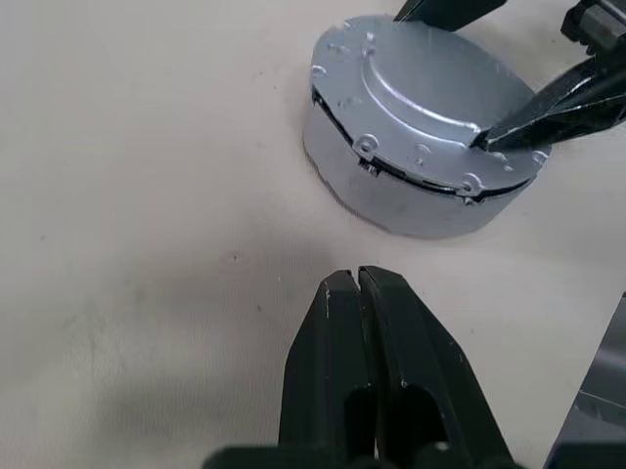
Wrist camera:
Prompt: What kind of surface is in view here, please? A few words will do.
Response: A plain, pale, slightly marked surface

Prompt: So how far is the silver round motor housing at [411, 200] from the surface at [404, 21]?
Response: About 0.076 m.

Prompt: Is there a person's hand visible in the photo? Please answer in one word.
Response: No

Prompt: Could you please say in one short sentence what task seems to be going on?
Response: A robot seems to be handling a round metal part with black grippers.

